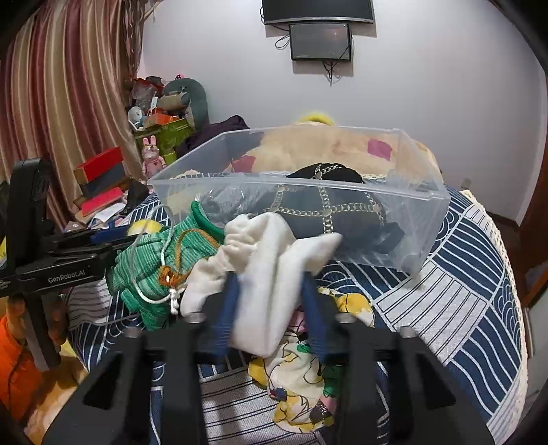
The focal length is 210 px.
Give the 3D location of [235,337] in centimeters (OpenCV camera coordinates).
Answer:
(-1.6, 5.6, 9.7)

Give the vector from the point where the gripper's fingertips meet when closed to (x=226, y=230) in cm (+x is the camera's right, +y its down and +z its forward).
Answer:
(-2.8, -3.5, 0.5)

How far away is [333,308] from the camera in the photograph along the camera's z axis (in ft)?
0.279

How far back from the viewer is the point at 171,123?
4.342 ft

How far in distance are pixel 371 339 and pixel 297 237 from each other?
106 millimetres

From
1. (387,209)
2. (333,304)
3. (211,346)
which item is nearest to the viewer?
(211,346)

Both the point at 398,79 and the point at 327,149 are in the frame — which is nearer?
the point at 327,149

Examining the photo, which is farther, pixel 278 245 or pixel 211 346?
pixel 278 245

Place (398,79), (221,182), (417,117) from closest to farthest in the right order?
(221,182) < (398,79) < (417,117)

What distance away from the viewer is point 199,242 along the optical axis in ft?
0.494

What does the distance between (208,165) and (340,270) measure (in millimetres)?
215

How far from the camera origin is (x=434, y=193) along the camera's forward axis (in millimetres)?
96

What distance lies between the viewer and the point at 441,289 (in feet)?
0.393

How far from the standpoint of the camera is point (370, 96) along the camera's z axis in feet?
3.598

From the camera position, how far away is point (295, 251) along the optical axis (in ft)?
0.400

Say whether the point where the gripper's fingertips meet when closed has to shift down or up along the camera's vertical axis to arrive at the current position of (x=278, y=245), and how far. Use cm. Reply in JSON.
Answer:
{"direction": "up", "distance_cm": 2.6}

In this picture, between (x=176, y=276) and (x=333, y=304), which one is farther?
(x=176, y=276)

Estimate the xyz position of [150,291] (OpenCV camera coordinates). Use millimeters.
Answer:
(-81, 45, 126)

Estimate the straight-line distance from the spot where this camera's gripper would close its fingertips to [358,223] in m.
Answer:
0.071

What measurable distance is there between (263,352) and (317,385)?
34 mm

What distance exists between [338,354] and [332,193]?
0.091 m

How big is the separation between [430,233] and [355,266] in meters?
0.067

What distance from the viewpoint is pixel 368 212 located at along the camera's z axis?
12.2cm

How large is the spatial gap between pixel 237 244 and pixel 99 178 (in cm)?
112.5

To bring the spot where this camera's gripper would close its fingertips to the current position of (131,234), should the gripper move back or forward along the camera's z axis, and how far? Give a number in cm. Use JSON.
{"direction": "forward", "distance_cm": 5.4}

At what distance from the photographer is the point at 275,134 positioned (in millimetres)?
270

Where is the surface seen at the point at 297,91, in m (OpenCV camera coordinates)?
(0.209, -0.962, 1.265)
